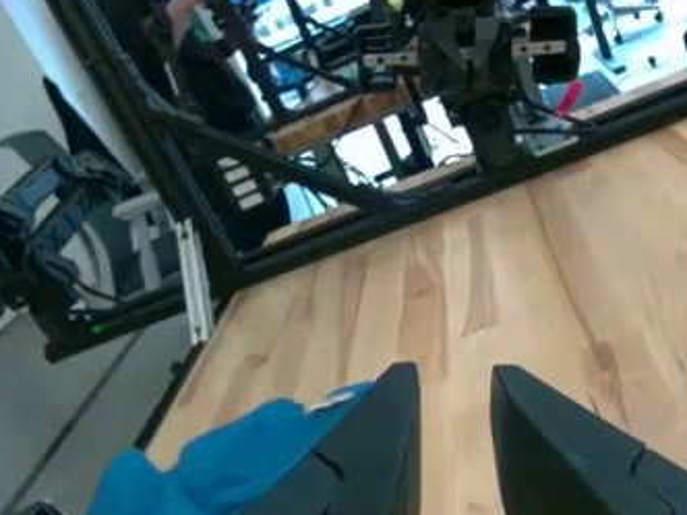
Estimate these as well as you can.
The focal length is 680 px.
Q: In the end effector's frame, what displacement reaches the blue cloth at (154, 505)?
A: left by 17.6 cm, down by 23.9 cm, forward by 26.2 cm
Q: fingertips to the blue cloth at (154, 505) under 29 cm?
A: no
